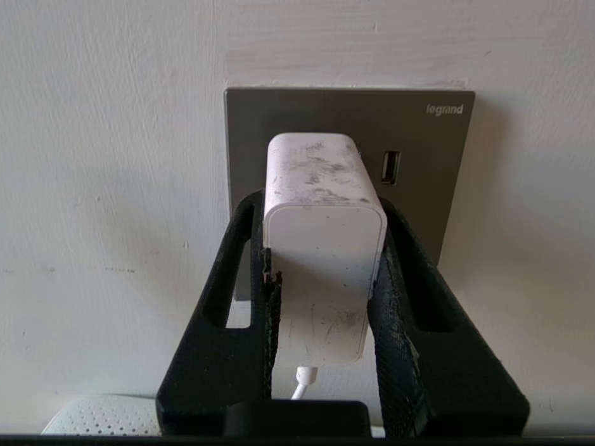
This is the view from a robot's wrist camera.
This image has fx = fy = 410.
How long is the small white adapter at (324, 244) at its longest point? 7.3 cm
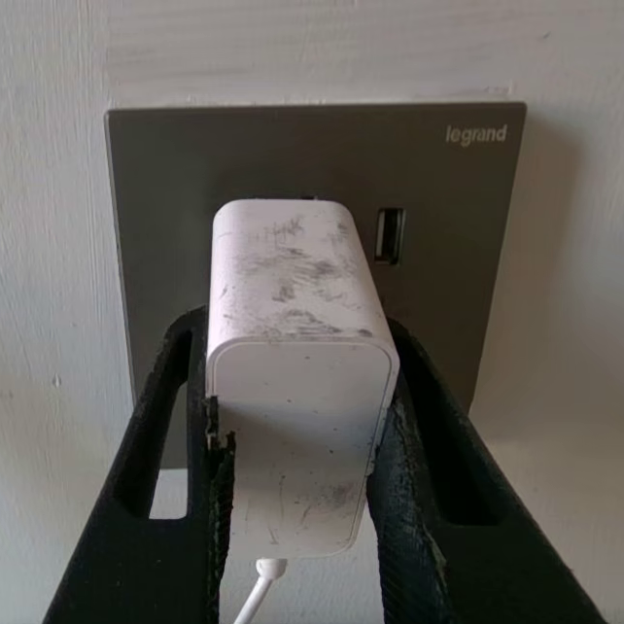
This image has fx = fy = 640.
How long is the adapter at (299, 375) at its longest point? 7.4 cm
